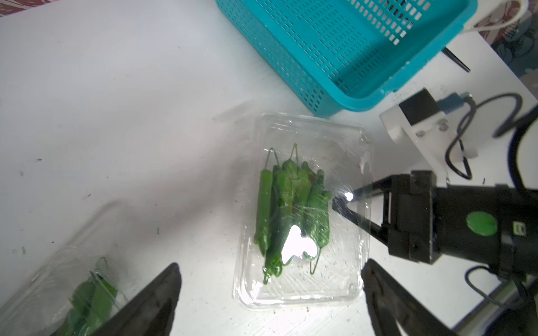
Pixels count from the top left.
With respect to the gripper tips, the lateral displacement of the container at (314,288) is 2.4 in right.
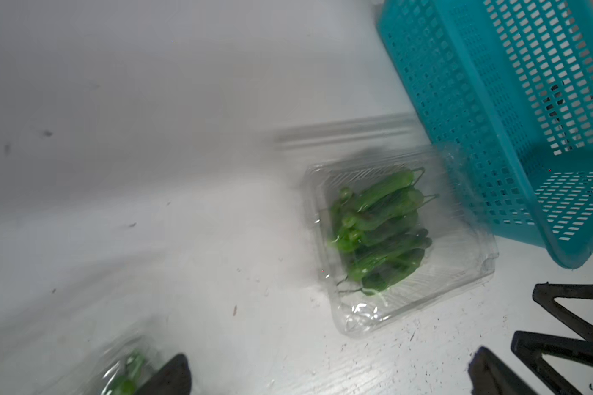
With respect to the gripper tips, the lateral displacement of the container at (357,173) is 1.3 in right.
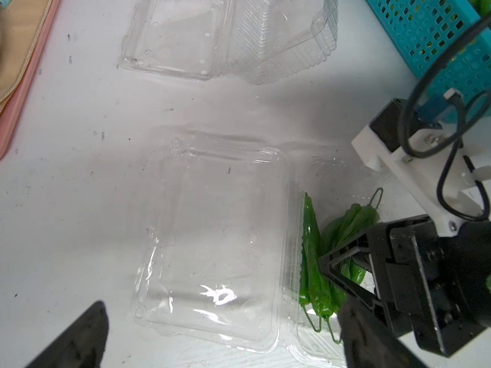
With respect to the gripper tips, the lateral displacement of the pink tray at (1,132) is 9.8 in left.
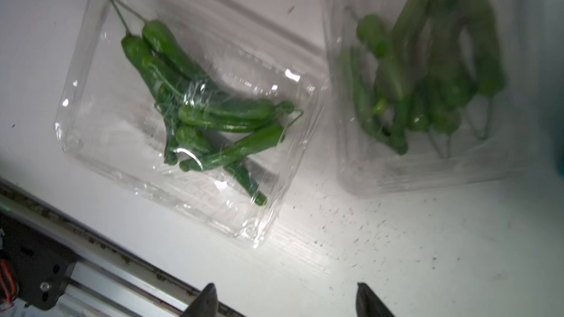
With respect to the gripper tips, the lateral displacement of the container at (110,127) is 7.2 in left.
